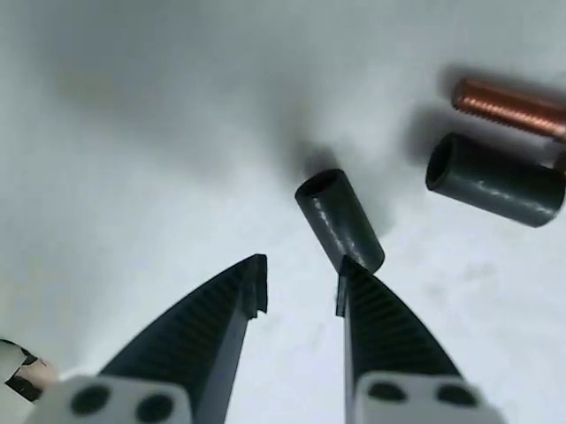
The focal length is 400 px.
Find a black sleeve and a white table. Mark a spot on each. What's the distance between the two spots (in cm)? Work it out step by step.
Black sleeve: at (340, 222), depth ≈ 12.5 cm
White table: at (133, 132), depth ≈ 13.7 cm
Offset in the image plane ≈ 7.6 cm
Depth offset = 13.7 - 12.5 = 1.2 cm
Straight-line distance = √(offset in the image plane² + depth offset²) = √(7.6² + 1.2²) = 7.7 cm
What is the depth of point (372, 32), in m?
0.114
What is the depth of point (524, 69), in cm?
11.3
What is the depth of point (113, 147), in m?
0.140
